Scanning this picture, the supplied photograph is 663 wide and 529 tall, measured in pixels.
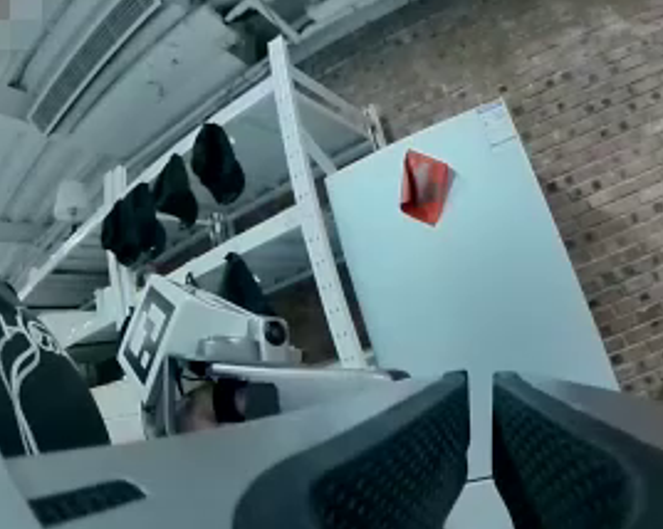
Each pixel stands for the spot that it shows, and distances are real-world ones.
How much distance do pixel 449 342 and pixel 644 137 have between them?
116.9 cm

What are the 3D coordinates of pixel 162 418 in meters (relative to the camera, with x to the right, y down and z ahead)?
(-0.101, 0.090, 0.225)

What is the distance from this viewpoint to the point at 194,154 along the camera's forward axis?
4.024ft

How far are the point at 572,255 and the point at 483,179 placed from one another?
2.422ft

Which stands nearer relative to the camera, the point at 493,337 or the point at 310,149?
the point at 493,337

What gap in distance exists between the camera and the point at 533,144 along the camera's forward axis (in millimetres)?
1336

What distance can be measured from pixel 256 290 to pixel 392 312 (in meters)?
0.424

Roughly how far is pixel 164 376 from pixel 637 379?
160.2cm

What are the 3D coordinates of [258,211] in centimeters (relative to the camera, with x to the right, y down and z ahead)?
(-35.6, -24.8, 188.1)

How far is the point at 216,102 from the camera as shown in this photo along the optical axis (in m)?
2.265

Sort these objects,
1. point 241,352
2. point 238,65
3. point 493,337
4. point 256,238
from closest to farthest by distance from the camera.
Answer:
point 241,352
point 493,337
point 256,238
point 238,65

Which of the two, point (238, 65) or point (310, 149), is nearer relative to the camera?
point (310, 149)

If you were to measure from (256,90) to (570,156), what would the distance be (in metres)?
1.238

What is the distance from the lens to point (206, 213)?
72.07 inches

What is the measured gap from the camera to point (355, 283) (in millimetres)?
1052

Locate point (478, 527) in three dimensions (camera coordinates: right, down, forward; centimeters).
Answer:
(30.0, 66.3, 81.3)

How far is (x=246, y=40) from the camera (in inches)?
79.61

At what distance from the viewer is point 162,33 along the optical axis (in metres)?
1.791

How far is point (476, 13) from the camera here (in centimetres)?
145.3

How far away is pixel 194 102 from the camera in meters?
2.280

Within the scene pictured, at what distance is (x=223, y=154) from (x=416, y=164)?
0.662 meters

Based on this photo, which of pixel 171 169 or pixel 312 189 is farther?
pixel 171 169

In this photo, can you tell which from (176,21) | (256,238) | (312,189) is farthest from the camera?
(176,21)
